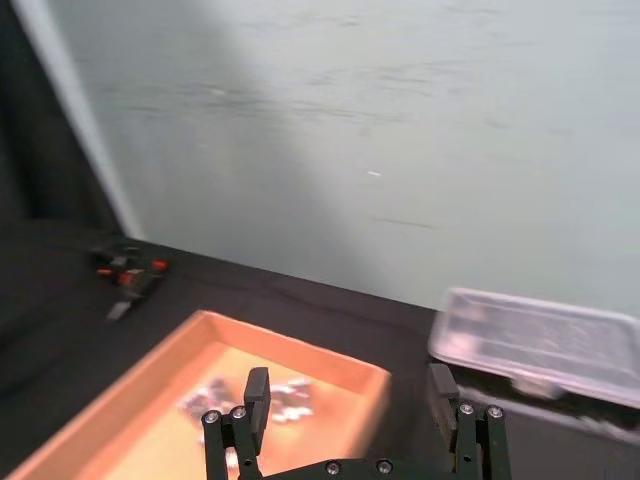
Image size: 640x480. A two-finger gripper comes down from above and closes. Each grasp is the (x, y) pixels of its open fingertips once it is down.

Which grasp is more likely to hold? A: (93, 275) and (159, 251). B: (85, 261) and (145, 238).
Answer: A

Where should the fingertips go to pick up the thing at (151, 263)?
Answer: [[96, 279], [160, 251]]

